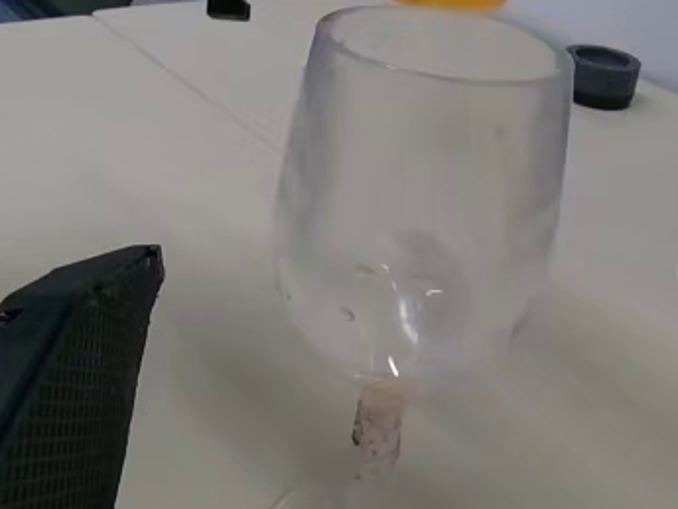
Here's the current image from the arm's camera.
**By how much does the camera's distance to the surface at (269, 492) exceed its distance to the surface at (107, 498)?**
approx. 19.1 cm

**Say the depth of the surface at (209, 431).**
approx. 29.6 cm

**Does the gap between the lens and the surface at (454, 480) exceed 20 cm? True or false?**
true

**How far into the scene is the surface at (162, 75), counting from the camera?**
approx. 59.3 cm

